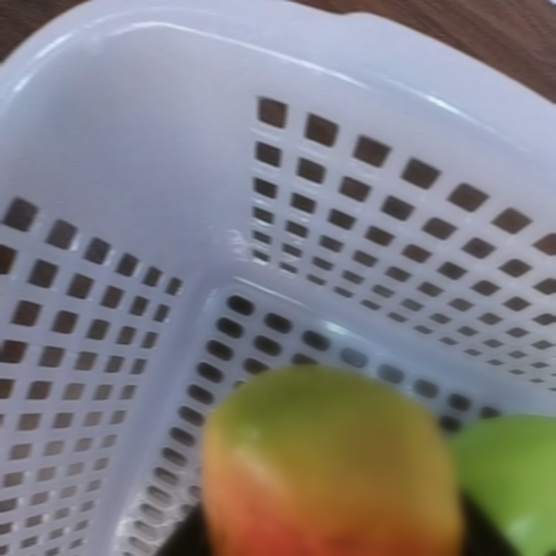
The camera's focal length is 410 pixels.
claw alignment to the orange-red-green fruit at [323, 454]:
Left: 0 centimeters / up: 3 centimeters
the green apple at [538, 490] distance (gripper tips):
5 centimeters
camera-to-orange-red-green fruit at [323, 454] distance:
6 centimeters
